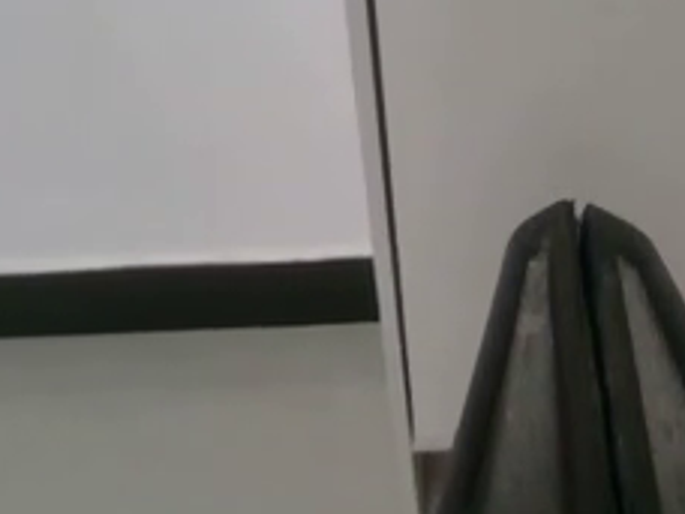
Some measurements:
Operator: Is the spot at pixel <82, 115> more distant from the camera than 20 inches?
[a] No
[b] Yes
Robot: [b] Yes
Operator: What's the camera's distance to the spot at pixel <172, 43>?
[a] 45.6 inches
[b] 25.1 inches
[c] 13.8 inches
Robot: [b] 25.1 inches
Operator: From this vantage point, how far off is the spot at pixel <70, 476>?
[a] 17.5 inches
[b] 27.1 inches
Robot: [b] 27.1 inches
